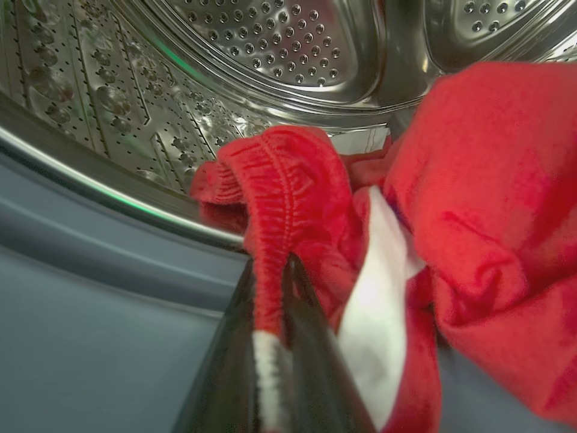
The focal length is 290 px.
- Distance of the steel drum at (x=272, y=47) from the lens?
- Approximately 33.0 cm
- Distance of the spot at (x=118, y=15) from the lens?
- Approximately 28.3 cm
- Distance of the spot at (x=397, y=71) from the lens?
- Approximately 31.5 cm
- Distance of the spot at (x=234, y=27) from the lens?
- Approximately 32.0 cm
- Distance of the spot at (x=326, y=46) from the lens?
- Approximately 31.8 cm
- Distance of the spot at (x=341, y=35) from the lens?
- Approximately 30.7 cm
- quick q: the spot at (x=448, y=24) under 40 cm from the cam?
- Yes
